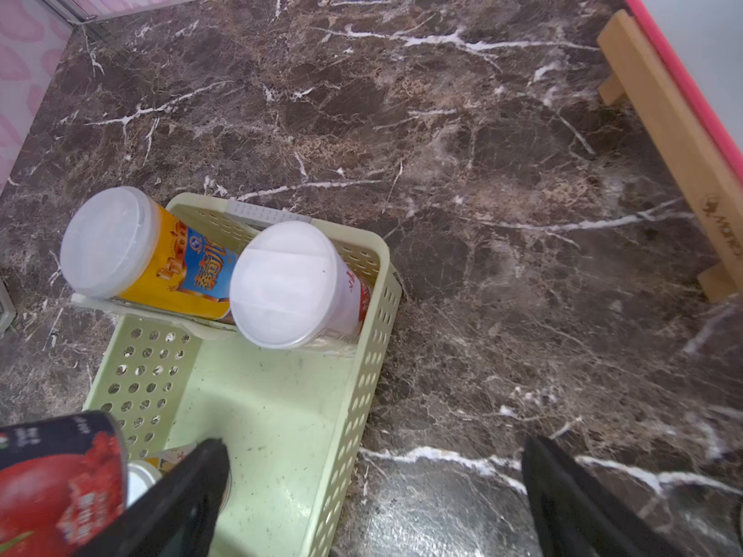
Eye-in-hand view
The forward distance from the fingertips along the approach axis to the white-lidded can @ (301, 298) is eight centimetres.
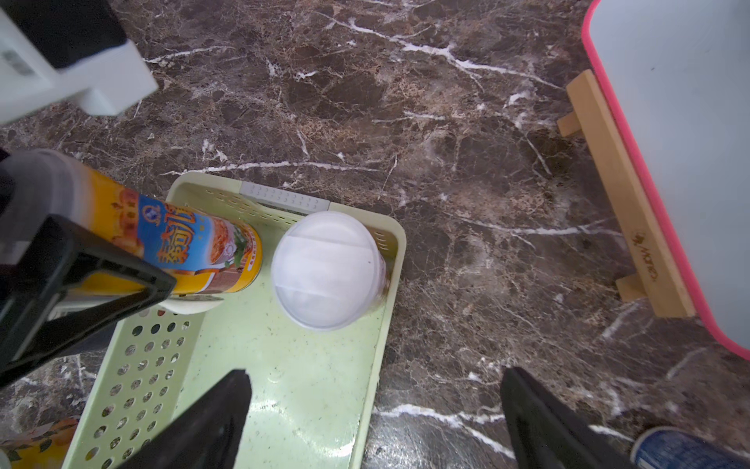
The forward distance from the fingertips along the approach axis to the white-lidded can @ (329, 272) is seven centimetres.
